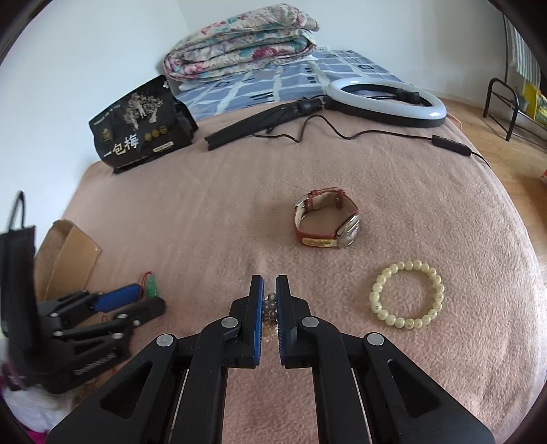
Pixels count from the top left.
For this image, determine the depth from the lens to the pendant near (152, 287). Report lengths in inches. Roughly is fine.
About 7 in

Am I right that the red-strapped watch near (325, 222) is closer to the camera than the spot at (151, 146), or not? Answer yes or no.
Yes

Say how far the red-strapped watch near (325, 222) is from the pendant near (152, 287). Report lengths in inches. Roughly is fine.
About 7 in

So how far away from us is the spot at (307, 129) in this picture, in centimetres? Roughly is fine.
About 29 cm

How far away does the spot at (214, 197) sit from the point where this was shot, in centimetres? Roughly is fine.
About 24 cm

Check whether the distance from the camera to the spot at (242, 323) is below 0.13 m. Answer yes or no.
Yes

